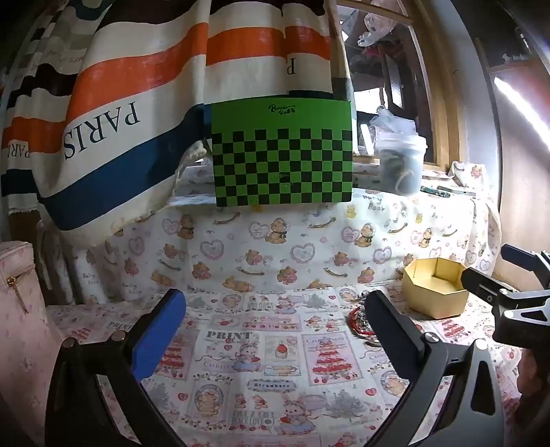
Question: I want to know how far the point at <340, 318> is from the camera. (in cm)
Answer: Depth: 24.9 cm.

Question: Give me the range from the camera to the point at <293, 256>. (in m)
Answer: I'd estimate 0.307 m.

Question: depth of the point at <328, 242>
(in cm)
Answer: 30.3 cm or so.

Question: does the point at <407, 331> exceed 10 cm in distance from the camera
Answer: No

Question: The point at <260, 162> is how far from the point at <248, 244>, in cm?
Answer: approx 11.7 cm

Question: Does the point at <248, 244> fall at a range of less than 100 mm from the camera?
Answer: No

